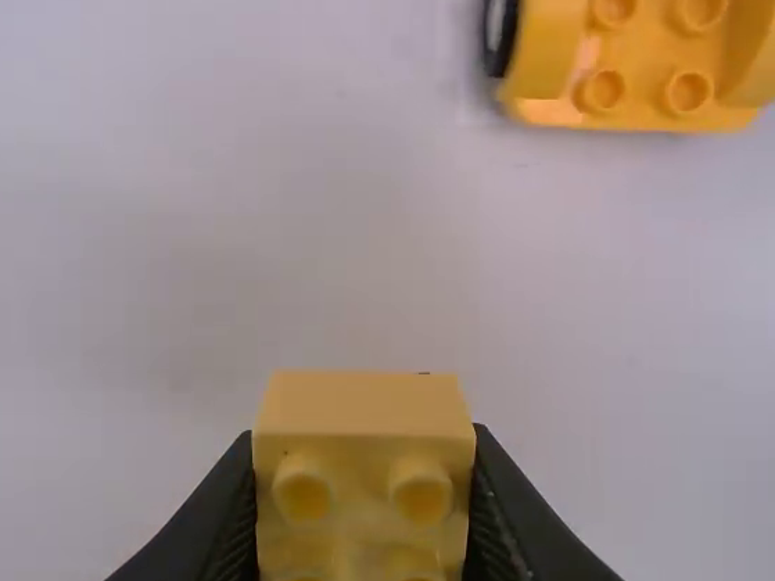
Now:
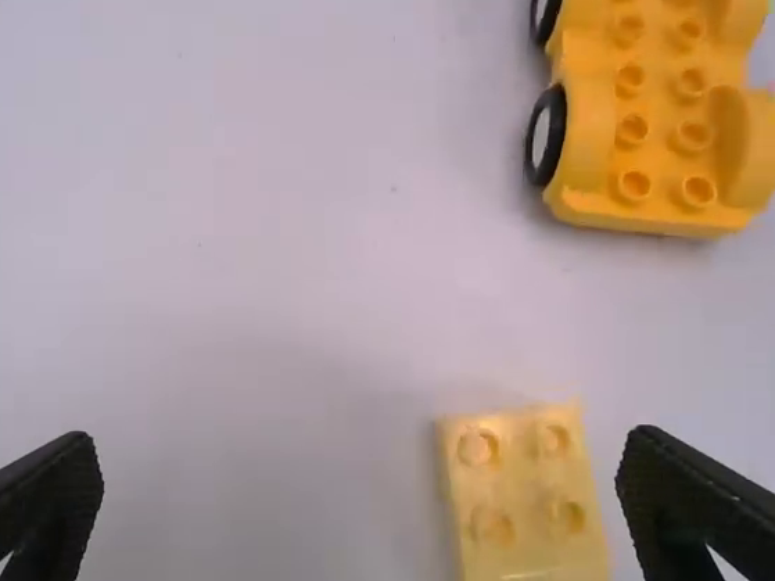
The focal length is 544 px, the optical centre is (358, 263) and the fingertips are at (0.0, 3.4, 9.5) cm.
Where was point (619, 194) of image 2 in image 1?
[583, 103]
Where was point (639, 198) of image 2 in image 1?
[608, 109]
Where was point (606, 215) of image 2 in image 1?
[567, 126]
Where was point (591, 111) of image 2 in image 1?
out of view
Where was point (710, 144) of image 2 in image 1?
[720, 20]
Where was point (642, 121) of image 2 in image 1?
out of view
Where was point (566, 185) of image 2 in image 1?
[519, 94]
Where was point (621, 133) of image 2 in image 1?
[598, 11]
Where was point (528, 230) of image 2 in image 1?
[480, 131]
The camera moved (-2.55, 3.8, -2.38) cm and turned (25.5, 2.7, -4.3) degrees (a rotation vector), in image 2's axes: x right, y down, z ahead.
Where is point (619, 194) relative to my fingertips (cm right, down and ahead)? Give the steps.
Match in image 1: (583, 103)
Lens distortion: small
Without the rotation = (583, 103) rotated by (-25.5, -2.7, 4.3) degrees = (551, 366)
Parallax in y = 366 − 194 = 172 px
Pixels from centre = 366 − 263 = 103 px
Depth = (focal length × move down − pixels from centre × move ahead) / parallax = (544 × 3.8 − 103 × (-2.38)) / 172 = (2067.2 − (-245.14)) / 172 = 2312.34 / 172 = 13.4 cm
Right of the camera = (x − centre x) × depth / focal length = (619 − 358) × 13.4 / 544 = 6.4 cm
Down from the camera = (y − centre y) × depth / focal length = (194 − 263) × 13.4 / 544 = -1.7 cm
Offset = (right, down, depth) − fingertips = (6.4, -1.7, 13.4) − (0.0, 3.4, 9.5) = (6.4, -5.1, 3.9) cm
Is that point where the fingertips would close? no
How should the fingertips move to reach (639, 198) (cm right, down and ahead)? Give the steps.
Match in image 1: (608, 109)
Lens distortion: small
Without the rotation = (608, 109) rotated by (-25.5, -2.7, 4.3) degrees = (575, 374)
Parallax in y = 374 − 198 = 176 px
Pixels from centre = 374 − 263 = 111 px
Depth = (focal length × move down − pixels from centre × move ahead) / parallax = (544 × 3.8 − 111 × (-2.38)) / 176 = (2067.2 − (-264.18)) / 176 = 2331.38 / 176 = 13.2 cm
Right of the camera = (x − centre x) × depth / focal length = (639 − 358) × 13.2 / 544 = 6.8 cm
Down from the camera = (y − centre y) × depth / focal length = (198 − 263) × 13.2 / 544 = -1.6 cm
Offset = (right, down, depth) − fingertips = (6.8, -1.6, 13.2) − (0.0, 3.4, 9.5) = (6.8, -5.0, 3.7) cm
Is that point where the fingertips would close? no
